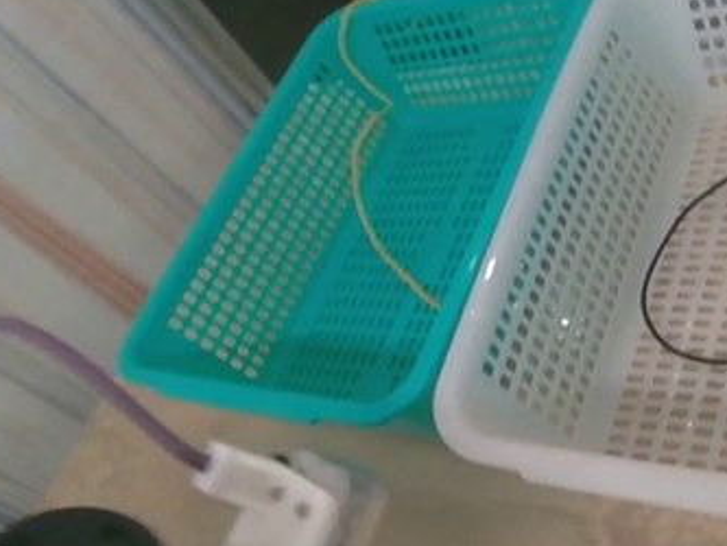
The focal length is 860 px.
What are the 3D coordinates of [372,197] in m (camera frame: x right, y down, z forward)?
(0.009, -0.062, 0.721)

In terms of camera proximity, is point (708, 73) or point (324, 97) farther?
point (324, 97)

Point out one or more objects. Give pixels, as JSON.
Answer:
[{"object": "yellow wire", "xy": [356, 191]}]

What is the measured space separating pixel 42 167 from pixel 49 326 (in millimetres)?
142

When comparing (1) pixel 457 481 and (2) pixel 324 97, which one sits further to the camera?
(2) pixel 324 97

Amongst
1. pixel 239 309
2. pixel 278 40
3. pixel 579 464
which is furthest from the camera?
pixel 278 40

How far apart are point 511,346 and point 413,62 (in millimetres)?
344

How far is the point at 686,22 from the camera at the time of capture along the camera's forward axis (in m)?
0.54

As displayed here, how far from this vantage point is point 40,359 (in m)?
0.82

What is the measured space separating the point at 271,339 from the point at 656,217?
0.30 m

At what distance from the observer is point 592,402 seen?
0.47 m

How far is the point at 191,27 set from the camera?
2.897 feet

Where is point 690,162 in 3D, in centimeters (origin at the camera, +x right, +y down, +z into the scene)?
(21.5, -7.3, 54.3)

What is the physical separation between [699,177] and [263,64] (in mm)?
2518

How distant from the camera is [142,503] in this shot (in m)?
0.67

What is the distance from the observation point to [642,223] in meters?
0.52

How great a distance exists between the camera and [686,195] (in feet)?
1.74

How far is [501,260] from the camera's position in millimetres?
451
